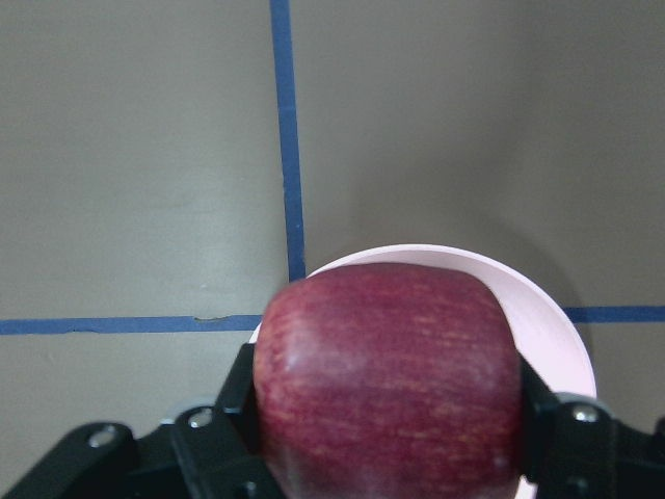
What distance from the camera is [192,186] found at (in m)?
0.276

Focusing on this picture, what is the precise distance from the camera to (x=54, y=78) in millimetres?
266

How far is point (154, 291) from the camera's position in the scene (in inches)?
11.44

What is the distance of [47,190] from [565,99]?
29.3 cm

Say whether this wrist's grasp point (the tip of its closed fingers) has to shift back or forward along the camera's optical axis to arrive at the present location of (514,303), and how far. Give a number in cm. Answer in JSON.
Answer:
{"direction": "forward", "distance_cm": 10.7}

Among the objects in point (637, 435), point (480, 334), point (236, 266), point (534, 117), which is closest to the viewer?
point (637, 435)

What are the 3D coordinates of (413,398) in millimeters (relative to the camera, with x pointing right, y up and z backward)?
(16, -35, -111)

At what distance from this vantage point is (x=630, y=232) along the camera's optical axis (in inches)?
10.61

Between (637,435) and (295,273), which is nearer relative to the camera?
(637,435)

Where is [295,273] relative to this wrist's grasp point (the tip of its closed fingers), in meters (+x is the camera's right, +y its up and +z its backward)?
(-0.038, 0.023, -0.125)

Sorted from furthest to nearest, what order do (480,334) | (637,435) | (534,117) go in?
(534,117), (480,334), (637,435)

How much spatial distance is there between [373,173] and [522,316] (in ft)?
0.377

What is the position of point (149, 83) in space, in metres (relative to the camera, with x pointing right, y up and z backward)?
(-0.104, 0.089, -0.264)

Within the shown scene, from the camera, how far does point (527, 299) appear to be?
0.258 metres

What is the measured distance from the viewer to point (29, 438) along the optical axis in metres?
0.317

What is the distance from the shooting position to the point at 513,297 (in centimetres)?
26.3

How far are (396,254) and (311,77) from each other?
0.343 ft

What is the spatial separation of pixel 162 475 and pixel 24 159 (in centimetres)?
25.4

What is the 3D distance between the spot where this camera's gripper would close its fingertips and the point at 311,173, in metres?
0.140

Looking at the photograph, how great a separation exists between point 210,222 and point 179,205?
0.066ft

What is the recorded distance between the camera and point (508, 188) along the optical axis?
26.7 centimetres

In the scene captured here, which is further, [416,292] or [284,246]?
[284,246]

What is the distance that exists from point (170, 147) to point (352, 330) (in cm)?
19.7

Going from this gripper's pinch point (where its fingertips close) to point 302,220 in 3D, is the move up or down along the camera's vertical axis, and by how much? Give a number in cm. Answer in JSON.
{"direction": "up", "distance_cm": 5.4}

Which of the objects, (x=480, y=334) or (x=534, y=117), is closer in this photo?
(x=480, y=334)

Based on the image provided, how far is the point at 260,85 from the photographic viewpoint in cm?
26.2

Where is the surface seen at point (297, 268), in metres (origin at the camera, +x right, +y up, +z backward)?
(-0.025, -0.012, -0.284)
